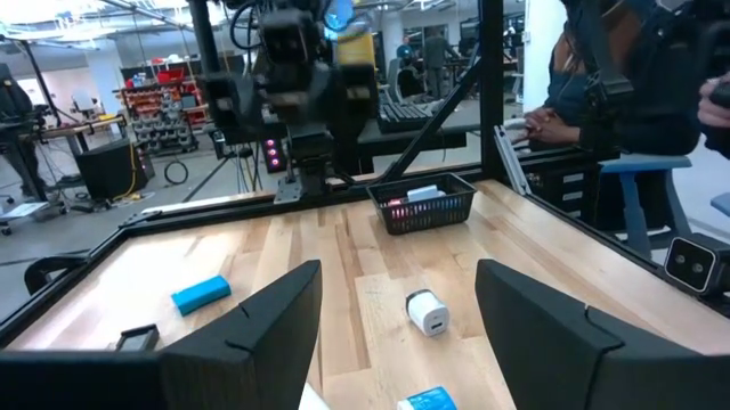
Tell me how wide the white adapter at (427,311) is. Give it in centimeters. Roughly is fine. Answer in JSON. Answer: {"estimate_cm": 3}
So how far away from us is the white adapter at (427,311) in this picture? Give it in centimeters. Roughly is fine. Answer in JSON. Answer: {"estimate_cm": 34}
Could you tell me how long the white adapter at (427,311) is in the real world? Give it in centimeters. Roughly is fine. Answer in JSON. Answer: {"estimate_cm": 5}
